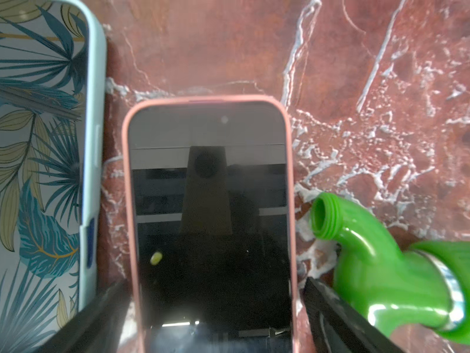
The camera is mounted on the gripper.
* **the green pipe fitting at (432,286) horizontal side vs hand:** right
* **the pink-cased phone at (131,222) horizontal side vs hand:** left
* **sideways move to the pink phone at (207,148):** left 0.004 metres
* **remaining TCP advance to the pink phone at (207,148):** 0.024 metres
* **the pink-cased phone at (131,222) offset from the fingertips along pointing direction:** 0.010 metres
